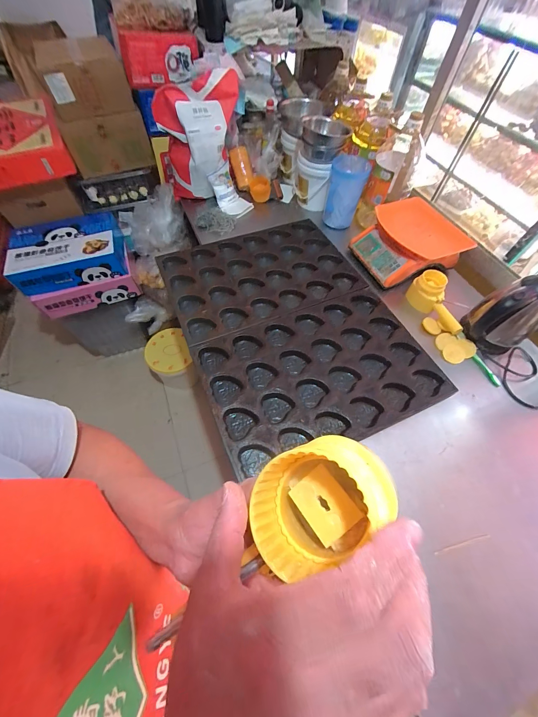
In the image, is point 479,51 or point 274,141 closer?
point 274,141

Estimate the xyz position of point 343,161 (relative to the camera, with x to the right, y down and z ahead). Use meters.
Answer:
(0.273, -0.723, 1.035)

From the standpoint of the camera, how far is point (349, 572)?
11.9 cm

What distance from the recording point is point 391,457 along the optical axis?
67.0cm

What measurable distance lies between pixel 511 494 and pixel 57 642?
0.828 metres

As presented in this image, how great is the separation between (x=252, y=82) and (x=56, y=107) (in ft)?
2.639

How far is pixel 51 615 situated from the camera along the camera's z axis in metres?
0.185

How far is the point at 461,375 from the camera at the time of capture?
788 mm

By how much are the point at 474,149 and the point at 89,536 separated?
8.111ft

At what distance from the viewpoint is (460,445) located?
27.12 inches

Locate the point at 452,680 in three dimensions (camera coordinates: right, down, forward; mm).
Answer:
(319, 559, 489)

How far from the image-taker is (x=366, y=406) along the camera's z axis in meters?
0.703

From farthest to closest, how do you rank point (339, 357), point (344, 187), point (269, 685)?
1. point (344, 187)
2. point (339, 357)
3. point (269, 685)

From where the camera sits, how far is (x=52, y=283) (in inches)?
45.23

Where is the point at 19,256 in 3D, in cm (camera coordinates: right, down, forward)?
(-98.5, -40.2, 111.5)

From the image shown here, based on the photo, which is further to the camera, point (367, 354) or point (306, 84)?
point (306, 84)

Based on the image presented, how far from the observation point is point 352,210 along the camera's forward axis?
3.426 ft

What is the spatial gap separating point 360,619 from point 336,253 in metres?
1.034

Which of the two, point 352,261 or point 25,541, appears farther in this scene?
point 352,261

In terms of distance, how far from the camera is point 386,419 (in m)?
0.690

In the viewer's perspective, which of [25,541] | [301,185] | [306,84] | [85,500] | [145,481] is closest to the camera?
[25,541]

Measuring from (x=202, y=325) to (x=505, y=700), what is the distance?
0.963 m

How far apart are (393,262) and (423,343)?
0.282 meters
